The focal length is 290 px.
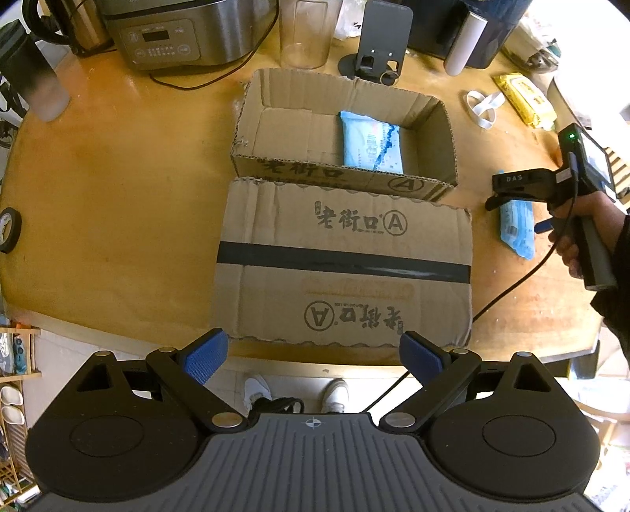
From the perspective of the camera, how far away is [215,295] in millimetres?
213

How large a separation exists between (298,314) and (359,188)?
0.15m

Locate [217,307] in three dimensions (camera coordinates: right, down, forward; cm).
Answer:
(-7.1, 3.1, 21.1)

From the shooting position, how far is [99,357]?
0.258 ft

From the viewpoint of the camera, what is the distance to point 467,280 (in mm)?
239

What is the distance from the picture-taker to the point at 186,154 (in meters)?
0.32

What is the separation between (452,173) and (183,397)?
0.30 meters

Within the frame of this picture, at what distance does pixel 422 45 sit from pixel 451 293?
0.45 meters

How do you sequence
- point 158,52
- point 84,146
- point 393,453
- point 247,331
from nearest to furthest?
point 393,453, point 247,331, point 158,52, point 84,146

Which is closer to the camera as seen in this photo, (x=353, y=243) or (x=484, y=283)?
(x=353, y=243)

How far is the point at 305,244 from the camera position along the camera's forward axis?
22.8 centimetres

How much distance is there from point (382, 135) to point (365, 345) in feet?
0.83

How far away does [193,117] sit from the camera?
1.097 feet

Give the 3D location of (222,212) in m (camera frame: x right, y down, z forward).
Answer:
(-0.101, -0.061, 0.315)

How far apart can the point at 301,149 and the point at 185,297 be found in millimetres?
217

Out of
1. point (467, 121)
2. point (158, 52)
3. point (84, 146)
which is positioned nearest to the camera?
point (158, 52)

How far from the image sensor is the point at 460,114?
0.39 m

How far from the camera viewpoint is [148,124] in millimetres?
327

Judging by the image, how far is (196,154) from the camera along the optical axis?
0.33 meters

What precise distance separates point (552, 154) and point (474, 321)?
41.2 centimetres

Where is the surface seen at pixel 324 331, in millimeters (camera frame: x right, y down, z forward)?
(9, 50, 218)

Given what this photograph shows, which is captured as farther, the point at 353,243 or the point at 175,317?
the point at 175,317

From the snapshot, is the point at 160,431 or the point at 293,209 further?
the point at 293,209
